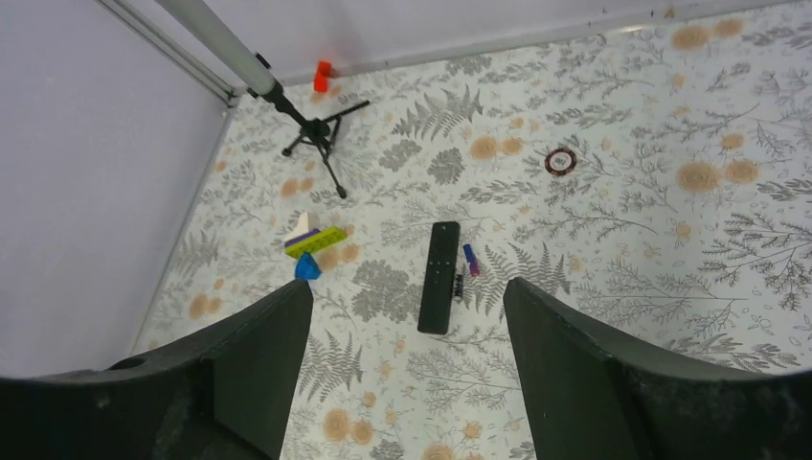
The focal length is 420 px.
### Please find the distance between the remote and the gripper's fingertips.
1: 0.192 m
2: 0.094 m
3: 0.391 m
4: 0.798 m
3

